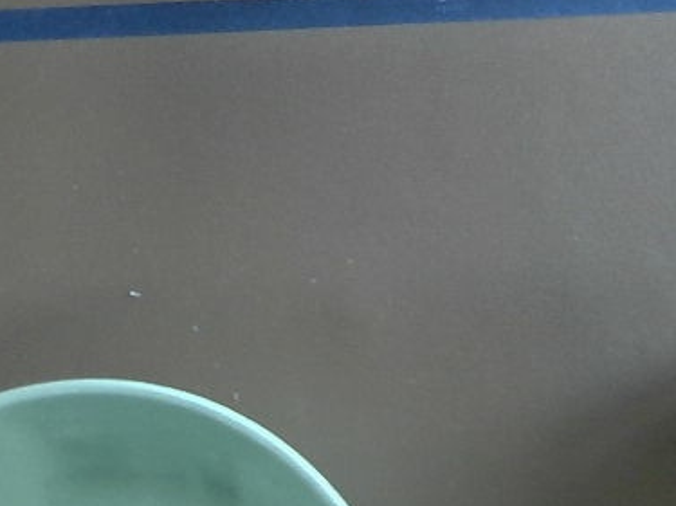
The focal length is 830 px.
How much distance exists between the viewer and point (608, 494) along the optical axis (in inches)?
8.75

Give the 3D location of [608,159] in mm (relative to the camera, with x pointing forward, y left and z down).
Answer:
(235, -77, -27)

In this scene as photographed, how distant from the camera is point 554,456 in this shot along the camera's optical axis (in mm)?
224

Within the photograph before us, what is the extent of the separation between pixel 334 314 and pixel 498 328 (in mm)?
45

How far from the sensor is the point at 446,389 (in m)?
0.227

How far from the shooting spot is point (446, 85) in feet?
0.784

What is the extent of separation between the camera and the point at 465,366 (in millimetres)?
228

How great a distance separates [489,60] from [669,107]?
0.053 m

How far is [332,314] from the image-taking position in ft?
0.758

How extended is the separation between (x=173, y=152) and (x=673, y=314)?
0.147m

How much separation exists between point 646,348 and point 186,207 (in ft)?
0.438

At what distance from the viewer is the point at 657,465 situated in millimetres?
223

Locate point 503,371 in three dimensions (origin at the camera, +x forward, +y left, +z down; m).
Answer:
(0.228, -0.045, 0.033)

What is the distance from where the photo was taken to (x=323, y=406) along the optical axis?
22.8 cm

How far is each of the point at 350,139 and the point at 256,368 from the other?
0.070 m

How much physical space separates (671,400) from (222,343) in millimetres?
123

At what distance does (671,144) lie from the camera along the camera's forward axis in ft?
0.770

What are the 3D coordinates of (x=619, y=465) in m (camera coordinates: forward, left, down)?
(0.223, -0.076, 0.057)
